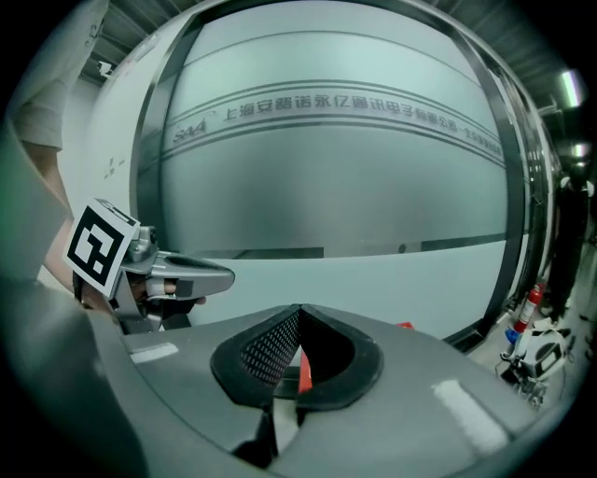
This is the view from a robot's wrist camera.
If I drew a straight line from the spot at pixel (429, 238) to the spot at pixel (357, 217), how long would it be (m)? 0.326 m.
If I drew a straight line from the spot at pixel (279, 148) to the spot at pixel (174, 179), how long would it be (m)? 0.460 m.
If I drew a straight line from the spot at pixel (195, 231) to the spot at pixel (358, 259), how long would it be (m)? 0.631 m.
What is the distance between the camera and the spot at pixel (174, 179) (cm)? 45.0 cm.
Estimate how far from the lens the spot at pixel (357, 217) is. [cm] 44.4 cm.
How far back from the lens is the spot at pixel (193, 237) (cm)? 49.2 cm.
